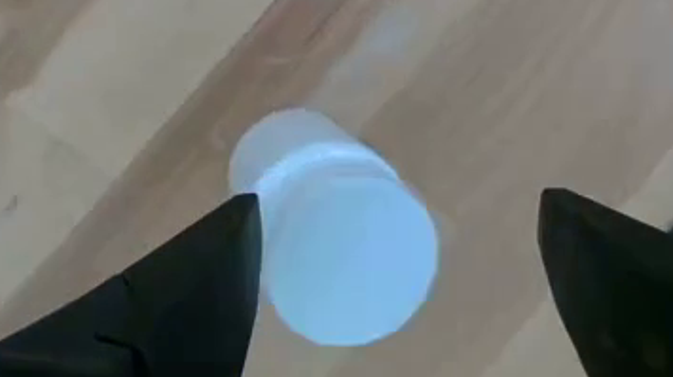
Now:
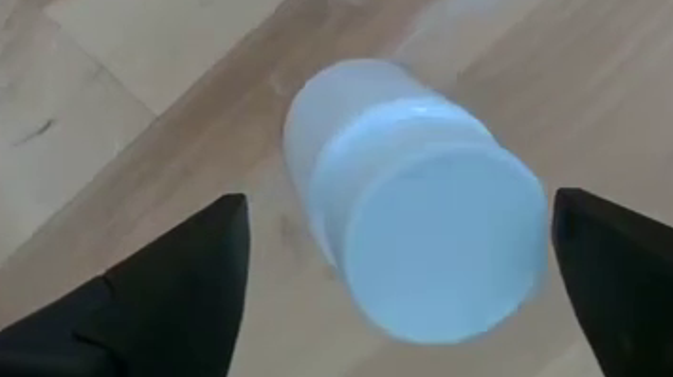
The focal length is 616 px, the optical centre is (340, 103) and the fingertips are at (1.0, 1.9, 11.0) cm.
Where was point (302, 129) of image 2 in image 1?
[240, 177]
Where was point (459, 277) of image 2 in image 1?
[363, 282]
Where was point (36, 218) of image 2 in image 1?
[13, 283]
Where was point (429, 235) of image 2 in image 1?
[335, 252]
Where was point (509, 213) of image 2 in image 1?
[405, 232]
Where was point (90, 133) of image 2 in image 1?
[54, 202]
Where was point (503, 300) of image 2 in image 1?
[404, 304]
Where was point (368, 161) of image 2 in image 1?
[283, 198]
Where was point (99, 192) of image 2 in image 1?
[67, 253]
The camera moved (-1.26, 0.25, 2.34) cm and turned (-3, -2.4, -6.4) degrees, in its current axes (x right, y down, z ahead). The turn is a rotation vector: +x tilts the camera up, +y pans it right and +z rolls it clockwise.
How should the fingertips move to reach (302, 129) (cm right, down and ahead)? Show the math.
In image 1: (240, 177)
Lens distortion: small
Corrected for the turn = (240, 177) rotated by (3, 2.4, 6.4) degrees = (261, 134)
Shift in x = 261 - 302 = -41 px
Pixels from centre = 261 - 340 = -79 px
Depth = (focal length * move right - pixels from centre * move ahead) / shift = (616 * (-1.26) - (-79) * 2.34) / (-41) = (-776.16 - (-184.86)) / (-41) = -591.3 / (-41) = 14.4 cm
Right of the camera = (x - centre x) * depth / focal length = (302 - 340) * 14.4 / 616 = -0.9 cm
Down from the camera = (y - centre y) * depth / focal length = (129 - 103) * 14.4 / 616 = 0.6 cm
Offset = (right, down, depth) - fingertips = (-0.9, 0.6, 14.4) - (1.0, 1.9, 11.0) = (-1.9, -1.3, 3.4) cm
Would the fingertips close on that exact spot? no
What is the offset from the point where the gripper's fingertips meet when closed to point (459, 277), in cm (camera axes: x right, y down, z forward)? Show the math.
In image 1: (363, 282)
Lens distortion: small
Corrected for the turn = (363, 282) rotated by (3, 2.4, 6.4) degrees = (370, 251)
Shift in x = 370 - 459 = -89 px
Pixels from centre = 370 - 340 = 30 px
Depth = (focal length * move right - pixels from centre * move ahead) / shift = (616 * (-1.26) - 30 * 2.34) / (-89) = (-776.16 - 70.2) / (-89) = -846.36 / (-89) = 9.5 cm
Right of the camera = (x - centre x) * depth / focal length = (459 - 340) * 9.5 / 616 = 1.8 cm
Down from the camera = (y - centre y) * depth / focal length = (277 - 103) * 9.5 / 616 = 2.7 cm
Offset = (right, down, depth) - fingertips = (1.8, 2.7, 9.5) - (1.0, 1.9, 11.0) = (0.8, 0.8, -1.5) cm
Would the fingertips close on that exact spot? yes
